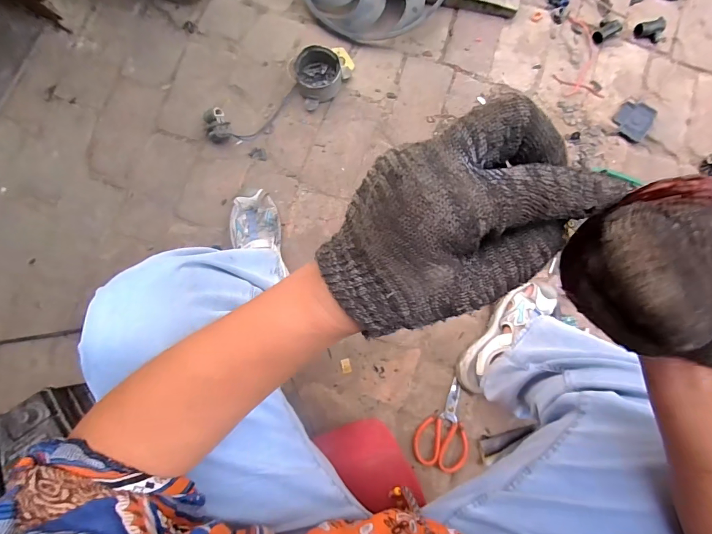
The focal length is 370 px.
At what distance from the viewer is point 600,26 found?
2.914 feet

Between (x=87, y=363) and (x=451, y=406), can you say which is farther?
(x=451, y=406)

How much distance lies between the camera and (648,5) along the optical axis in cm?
90.3

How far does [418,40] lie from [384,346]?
70.8 cm

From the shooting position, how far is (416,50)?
0.86 metres

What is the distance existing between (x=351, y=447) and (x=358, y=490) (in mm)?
56

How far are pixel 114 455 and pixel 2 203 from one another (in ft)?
2.85

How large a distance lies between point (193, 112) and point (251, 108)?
12.8 cm

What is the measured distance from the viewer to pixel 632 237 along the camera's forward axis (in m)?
0.14

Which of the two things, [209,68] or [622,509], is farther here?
[209,68]

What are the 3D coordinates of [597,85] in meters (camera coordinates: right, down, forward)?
(0.576, -0.433, 0.878)

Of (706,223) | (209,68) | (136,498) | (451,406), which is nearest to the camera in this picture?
(706,223)

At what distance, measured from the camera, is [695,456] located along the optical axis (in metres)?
0.23

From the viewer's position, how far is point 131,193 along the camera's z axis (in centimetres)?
80.7

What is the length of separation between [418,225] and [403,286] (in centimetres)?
3.1

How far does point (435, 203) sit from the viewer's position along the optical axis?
14.7 centimetres

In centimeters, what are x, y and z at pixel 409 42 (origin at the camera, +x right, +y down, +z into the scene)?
(12.6, -52.6, 86.2)

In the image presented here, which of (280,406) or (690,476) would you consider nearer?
(690,476)

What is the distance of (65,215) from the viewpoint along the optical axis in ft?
2.62

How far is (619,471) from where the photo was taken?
0.31 metres

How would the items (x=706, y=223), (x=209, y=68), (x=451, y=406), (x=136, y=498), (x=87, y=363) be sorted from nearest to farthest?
(x=706, y=223), (x=136, y=498), (x=87, y=363), (x=451, y=406), (x=209, y=68)

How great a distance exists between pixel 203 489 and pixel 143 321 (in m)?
0.15

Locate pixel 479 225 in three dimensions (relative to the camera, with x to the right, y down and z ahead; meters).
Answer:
(0.050, -0.017, 0.148)
